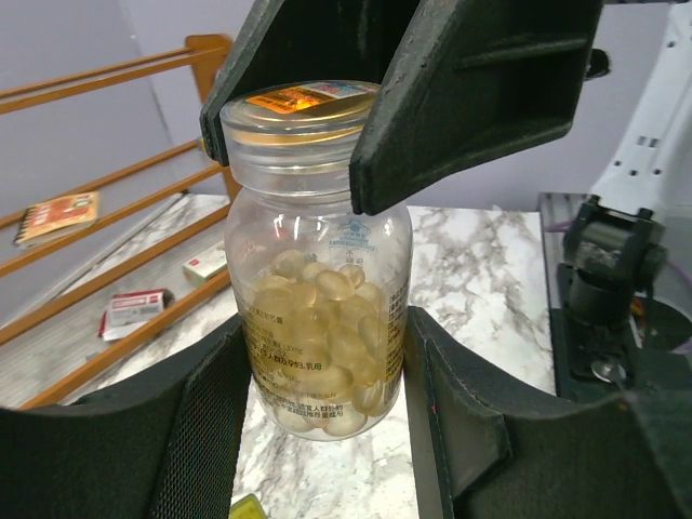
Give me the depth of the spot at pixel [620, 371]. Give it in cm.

42.7

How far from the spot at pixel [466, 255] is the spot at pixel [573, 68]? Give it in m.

0.533

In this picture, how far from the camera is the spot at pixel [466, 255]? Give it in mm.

631

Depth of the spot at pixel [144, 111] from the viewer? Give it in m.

0.819

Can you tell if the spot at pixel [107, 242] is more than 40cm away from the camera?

yes

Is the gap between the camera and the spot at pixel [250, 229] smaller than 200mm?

yes

